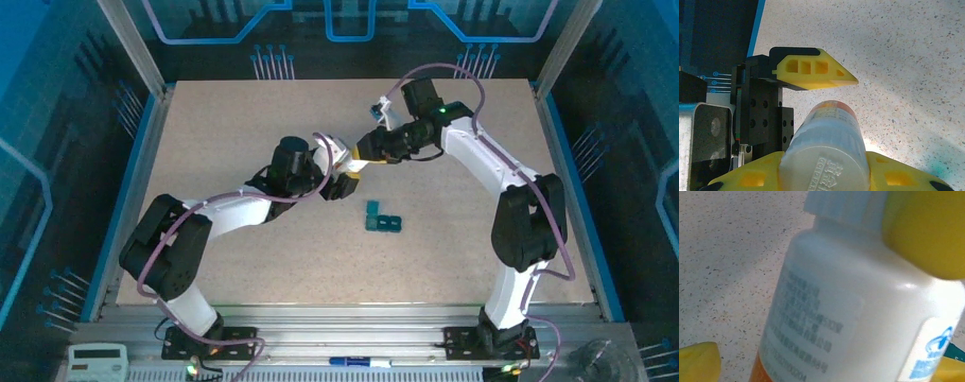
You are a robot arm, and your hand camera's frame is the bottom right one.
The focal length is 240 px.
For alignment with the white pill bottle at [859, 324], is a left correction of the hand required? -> No.
